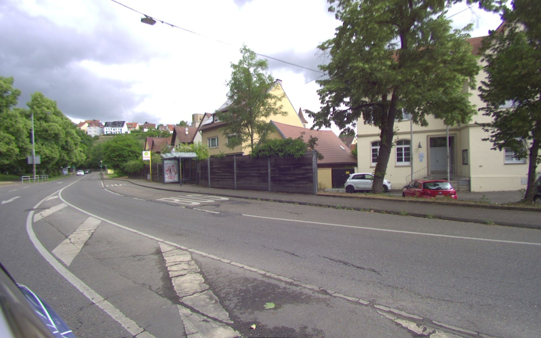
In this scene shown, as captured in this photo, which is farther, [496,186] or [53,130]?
[53,130]

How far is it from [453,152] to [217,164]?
1867cm

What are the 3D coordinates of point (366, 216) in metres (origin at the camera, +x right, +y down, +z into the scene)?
(3.06, 1.43, 8.55)

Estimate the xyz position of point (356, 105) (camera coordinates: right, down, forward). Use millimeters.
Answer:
(4989, -3376, 15577)

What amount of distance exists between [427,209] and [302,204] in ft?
14.4

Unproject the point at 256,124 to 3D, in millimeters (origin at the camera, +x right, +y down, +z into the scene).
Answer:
(-565, -2366, 15803)

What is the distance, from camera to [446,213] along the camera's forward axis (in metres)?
8.01

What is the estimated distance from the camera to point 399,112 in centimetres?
1438

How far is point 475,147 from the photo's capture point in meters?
19.5

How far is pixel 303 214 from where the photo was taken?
362 inches

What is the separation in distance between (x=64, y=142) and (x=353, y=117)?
190ft

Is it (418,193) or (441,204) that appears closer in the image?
(441,204)

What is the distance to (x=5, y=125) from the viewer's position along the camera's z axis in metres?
33.5

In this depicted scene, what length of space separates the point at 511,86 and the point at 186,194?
15.8 metres

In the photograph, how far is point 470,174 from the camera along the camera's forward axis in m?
19.9

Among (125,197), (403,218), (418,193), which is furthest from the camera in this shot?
(125,197)

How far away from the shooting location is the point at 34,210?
11521 mm

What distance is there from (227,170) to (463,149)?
1789 cm

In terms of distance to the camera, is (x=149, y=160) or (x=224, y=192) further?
(x=149, y=160)

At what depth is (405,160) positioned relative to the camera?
2365 cm

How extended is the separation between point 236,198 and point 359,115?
25.3ft

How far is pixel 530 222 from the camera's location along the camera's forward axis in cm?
654

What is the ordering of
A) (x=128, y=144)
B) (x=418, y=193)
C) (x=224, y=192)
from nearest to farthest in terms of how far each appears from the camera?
(x=418, y=193), (x=224, y=192), (x=128, y=144)
